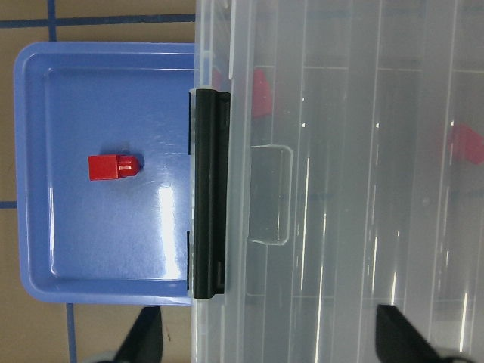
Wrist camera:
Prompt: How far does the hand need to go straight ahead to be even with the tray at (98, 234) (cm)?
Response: Roughly 32cm.

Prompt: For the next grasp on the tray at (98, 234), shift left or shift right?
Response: Left.

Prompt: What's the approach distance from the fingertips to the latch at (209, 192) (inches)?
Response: Roughly 6in.

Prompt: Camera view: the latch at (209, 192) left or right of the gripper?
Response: Left.

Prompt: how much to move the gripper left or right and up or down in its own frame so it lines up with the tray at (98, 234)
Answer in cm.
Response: Left 21cm, then down 5cm.

